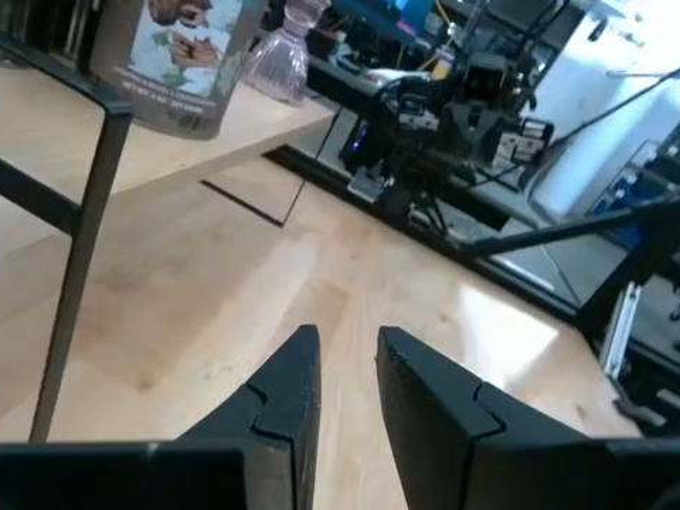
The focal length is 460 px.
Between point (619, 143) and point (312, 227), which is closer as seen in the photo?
point (312, 227)

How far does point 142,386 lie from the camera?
26.5 cm

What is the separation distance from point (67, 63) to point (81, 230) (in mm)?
150

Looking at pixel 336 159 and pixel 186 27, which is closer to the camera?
pixel 186 27

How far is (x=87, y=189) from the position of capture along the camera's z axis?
12.6 centimetres

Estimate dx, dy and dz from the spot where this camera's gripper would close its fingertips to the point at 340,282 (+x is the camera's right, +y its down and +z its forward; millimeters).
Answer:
(-1, 10, 398)

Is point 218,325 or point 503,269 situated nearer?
point 218,325

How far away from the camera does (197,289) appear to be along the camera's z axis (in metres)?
0.370

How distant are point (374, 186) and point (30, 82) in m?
0.677

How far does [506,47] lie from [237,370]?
527 millimetres

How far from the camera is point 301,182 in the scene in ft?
2.420

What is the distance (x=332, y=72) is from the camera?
3.455ft

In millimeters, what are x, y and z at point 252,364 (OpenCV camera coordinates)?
(-64, 80, 329)

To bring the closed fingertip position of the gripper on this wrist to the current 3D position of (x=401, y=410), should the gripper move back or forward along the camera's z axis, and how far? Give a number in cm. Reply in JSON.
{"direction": "back", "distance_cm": 2.3}

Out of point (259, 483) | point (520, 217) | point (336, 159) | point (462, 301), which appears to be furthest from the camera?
point (520, 217)

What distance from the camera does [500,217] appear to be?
107.4 centimetres

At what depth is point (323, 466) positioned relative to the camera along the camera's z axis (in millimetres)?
282

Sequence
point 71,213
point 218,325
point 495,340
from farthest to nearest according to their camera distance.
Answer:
point 495,340
point 218,325
point 71,213

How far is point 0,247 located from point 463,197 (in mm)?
940

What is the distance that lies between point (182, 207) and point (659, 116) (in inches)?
174.42

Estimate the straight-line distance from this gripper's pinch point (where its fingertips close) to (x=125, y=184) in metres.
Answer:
0.097

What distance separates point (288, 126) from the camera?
0.343 metres

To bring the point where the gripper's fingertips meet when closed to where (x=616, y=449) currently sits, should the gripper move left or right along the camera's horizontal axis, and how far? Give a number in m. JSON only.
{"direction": "right", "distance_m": 0.020}

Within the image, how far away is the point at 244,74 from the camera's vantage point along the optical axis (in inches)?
15.90

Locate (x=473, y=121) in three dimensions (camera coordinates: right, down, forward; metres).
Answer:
(0.158, -0.159, 0.561)

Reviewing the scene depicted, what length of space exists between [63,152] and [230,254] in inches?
11.73

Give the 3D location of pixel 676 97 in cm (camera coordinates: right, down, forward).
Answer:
(259.5, -122.3, 375.5)
